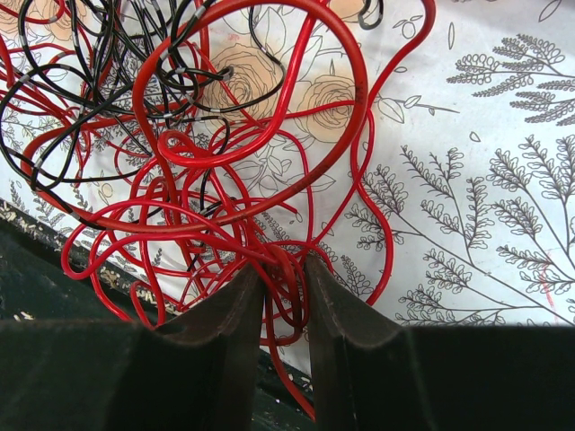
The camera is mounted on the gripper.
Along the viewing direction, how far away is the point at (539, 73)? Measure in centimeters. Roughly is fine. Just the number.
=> 11
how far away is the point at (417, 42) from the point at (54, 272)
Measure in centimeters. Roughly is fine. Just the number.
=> 23
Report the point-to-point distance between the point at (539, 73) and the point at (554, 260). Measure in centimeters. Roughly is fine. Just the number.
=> 6
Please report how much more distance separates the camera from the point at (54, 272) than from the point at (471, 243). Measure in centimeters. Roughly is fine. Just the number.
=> 9
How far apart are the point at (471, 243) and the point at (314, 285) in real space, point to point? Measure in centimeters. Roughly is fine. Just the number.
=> 6
